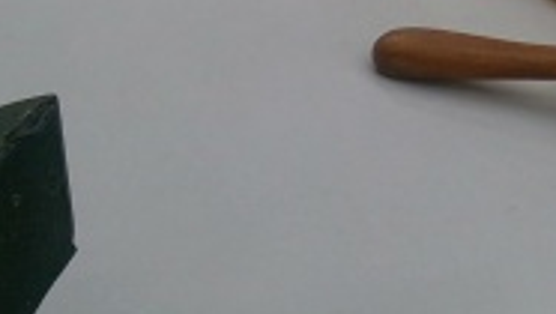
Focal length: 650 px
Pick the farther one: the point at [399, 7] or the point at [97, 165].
the point at [399, 7]
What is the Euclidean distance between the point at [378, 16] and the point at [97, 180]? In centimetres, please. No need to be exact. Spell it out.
nineteen centimetres
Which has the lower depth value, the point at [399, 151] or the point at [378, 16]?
the point at [399, 151]
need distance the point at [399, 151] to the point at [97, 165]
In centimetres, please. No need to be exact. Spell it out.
eleven centimetres
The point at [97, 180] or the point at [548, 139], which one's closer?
the point at [97, 180]
